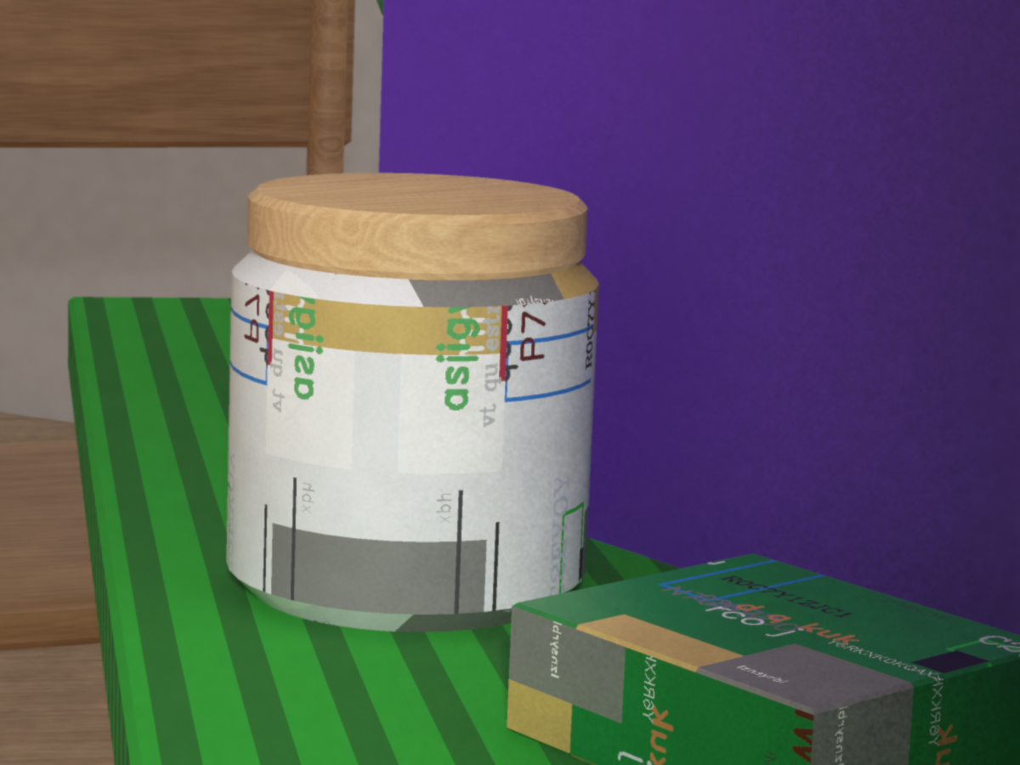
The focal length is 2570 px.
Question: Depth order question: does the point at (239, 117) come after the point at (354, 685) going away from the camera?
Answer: Yes.

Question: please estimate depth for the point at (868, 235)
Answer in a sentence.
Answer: It's roughly 599 mm from the lens.

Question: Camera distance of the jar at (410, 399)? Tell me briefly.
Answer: Looks like 577 mm.

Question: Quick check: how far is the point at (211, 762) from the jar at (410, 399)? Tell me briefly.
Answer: Best guess: 109 mm.

